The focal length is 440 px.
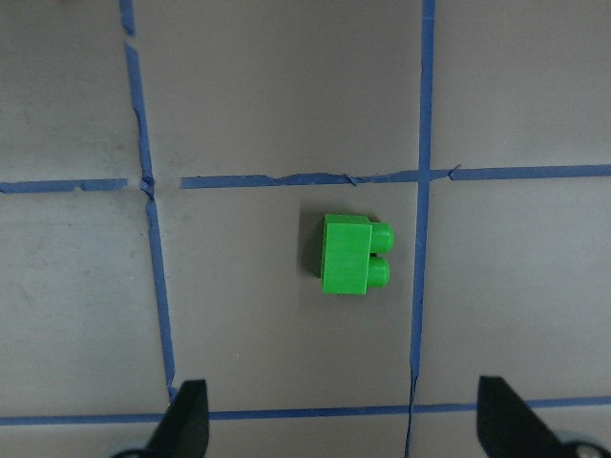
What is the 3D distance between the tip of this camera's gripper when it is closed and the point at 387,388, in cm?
31.1

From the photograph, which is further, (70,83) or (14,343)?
(14,343)

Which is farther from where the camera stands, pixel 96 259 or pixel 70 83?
pixel 96 259

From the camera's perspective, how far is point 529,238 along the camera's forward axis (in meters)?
0.40

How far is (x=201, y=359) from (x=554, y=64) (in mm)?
408

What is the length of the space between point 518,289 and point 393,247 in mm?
128

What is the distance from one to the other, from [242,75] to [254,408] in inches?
12.57

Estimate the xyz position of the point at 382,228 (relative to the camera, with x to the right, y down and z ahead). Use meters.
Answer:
(0.063, 0.000, 0.375)

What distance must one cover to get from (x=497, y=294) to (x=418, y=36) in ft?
0.80

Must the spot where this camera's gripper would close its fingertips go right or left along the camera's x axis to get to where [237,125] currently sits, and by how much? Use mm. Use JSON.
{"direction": "left", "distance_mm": 70}

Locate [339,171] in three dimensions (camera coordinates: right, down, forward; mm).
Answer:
(28, -50, 383)

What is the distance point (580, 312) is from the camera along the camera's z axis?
42.6 centimetres

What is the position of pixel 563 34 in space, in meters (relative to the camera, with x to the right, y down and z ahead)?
(0.207, -0.157, 0.356)

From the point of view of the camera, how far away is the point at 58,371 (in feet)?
1.43

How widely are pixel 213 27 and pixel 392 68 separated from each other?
147 mm

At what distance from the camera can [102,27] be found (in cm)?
34.8

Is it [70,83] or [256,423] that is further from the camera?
[256,423]

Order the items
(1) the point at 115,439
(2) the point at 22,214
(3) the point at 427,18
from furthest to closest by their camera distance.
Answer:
(1) the point at 115,439 > (2) the point at 22,214 > (3) the point at 427,18

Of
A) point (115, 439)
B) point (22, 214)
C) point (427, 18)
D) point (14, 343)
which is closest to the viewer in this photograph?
point (427, 18)

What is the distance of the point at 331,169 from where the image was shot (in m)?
0.38

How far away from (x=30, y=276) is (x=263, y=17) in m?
0.31

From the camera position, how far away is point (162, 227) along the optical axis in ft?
1.30

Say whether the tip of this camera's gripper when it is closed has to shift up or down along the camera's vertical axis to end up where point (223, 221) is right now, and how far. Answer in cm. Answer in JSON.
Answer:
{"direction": "up", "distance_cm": 6.4}

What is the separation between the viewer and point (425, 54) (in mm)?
359

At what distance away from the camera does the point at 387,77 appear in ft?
1.19

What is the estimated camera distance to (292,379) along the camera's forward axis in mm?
440

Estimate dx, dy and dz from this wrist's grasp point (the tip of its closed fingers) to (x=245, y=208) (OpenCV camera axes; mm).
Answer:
(-66, -76, 231)
